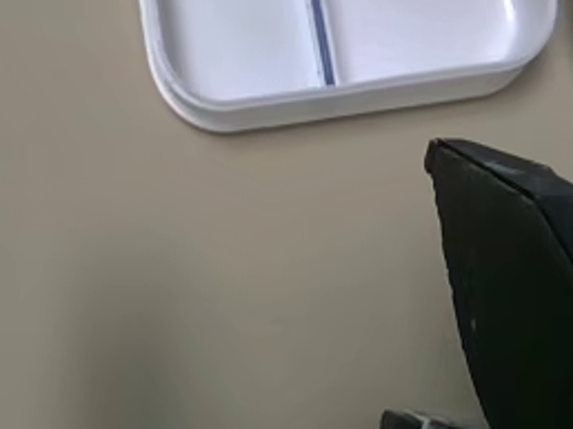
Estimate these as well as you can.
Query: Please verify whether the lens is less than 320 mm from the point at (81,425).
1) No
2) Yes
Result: 2) Yes
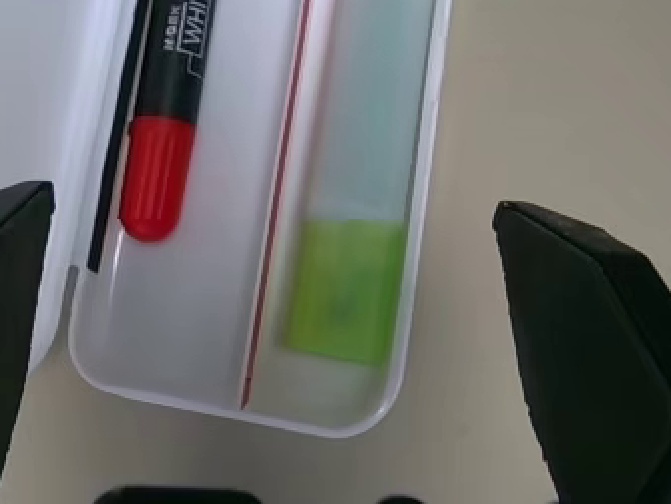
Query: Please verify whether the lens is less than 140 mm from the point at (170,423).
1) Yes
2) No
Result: 2) No
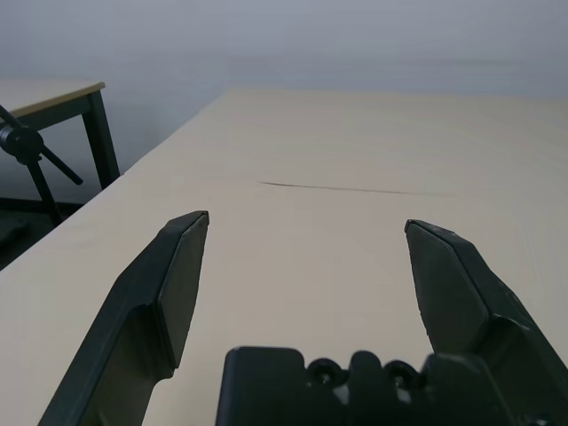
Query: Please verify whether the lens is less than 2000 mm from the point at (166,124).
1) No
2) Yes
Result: 2) Yes
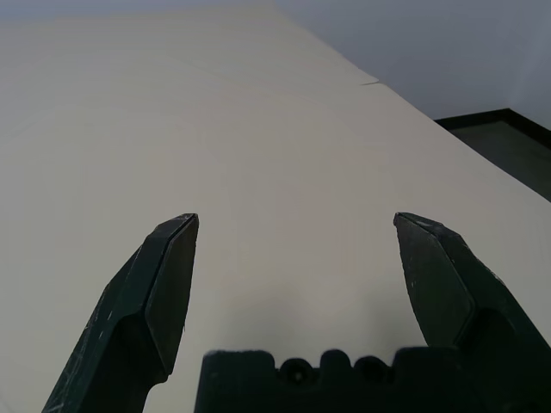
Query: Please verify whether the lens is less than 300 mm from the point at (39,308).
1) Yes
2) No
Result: 1) Yes
